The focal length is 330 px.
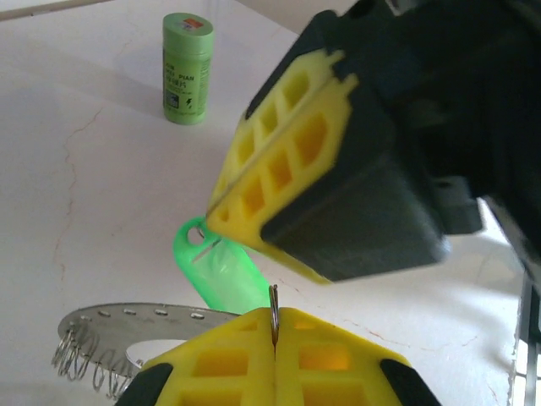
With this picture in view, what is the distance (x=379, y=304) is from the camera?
11.81 inches

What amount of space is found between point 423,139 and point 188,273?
0.080m

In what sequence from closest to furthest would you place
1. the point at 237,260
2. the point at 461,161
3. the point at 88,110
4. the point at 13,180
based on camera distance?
the point at 461,161
the point at 237,260
the point at 13,180
the point at 88,110

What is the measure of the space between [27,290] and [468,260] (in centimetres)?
41.2

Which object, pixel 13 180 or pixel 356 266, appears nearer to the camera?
pixel 356 266

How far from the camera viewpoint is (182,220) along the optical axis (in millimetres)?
307

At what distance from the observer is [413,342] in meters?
0.285

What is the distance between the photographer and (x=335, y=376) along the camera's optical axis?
0.060 meters

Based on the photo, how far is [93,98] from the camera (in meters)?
0.383

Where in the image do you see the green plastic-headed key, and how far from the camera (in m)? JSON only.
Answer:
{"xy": [223, 275], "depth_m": 0.113}

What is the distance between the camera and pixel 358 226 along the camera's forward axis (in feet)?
0.234

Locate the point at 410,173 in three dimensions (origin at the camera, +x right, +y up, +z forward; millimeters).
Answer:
(25, 5, 61)

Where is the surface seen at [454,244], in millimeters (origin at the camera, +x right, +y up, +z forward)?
(206, -47, 371)

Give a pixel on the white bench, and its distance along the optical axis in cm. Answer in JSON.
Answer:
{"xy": [101, 185], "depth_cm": 31.1}

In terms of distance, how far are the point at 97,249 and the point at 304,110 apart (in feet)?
0.828

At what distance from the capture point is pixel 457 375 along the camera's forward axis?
27.5 cm

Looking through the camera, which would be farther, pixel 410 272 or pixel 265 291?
pixel 410 272

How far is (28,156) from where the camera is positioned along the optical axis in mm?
312

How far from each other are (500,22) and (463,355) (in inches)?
12.47
